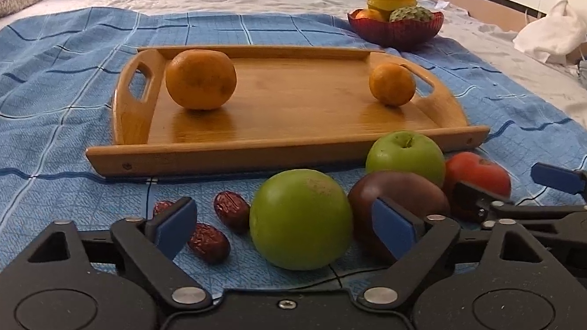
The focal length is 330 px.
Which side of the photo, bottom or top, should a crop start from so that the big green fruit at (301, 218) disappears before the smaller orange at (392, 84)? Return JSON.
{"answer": "bottom"}
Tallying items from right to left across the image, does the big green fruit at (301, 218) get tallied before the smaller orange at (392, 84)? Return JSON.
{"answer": "no"}
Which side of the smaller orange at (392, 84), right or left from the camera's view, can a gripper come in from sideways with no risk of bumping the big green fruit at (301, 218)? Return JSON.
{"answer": "right"}
